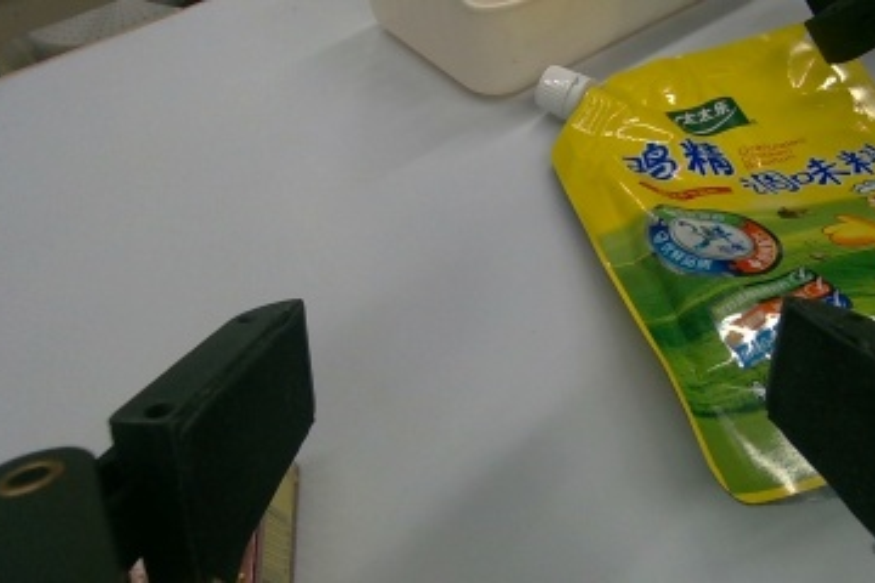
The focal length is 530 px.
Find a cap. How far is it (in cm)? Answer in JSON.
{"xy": [560, 91], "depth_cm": 22.9}
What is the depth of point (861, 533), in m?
0.133
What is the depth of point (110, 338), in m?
0.193
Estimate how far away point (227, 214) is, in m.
0.229
